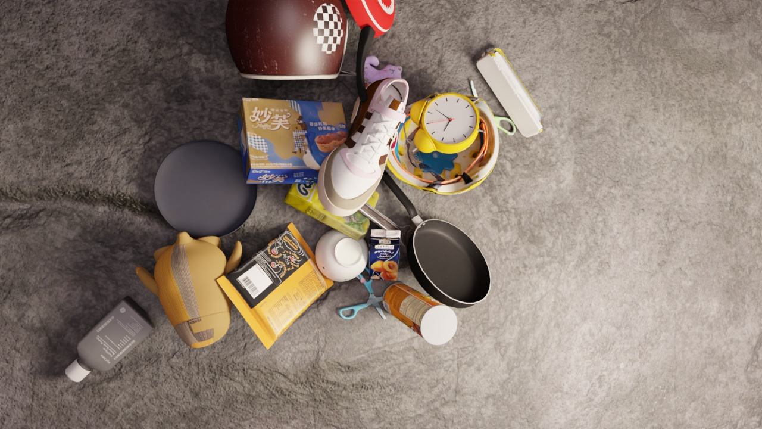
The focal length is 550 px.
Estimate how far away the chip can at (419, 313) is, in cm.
110.7
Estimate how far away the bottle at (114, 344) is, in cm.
106.1
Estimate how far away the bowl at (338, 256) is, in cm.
113.8
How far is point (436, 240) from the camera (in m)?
1.143
